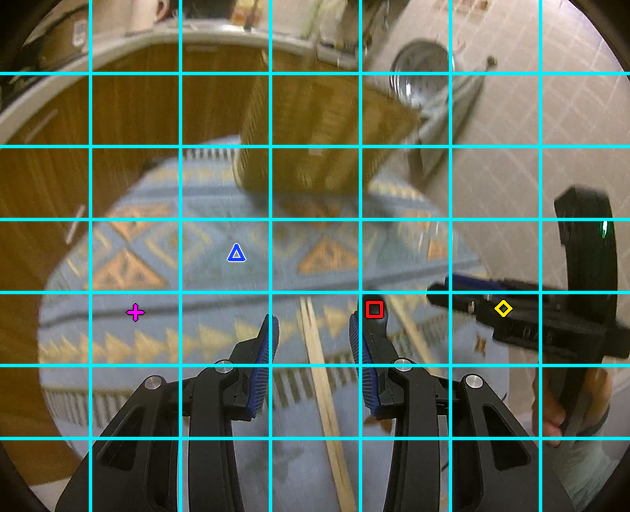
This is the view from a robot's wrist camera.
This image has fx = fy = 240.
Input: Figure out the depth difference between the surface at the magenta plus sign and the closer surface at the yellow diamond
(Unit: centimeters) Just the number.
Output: 3.3
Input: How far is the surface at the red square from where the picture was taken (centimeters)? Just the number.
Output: 22.4
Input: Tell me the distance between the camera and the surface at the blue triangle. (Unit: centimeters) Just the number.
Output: 21.1
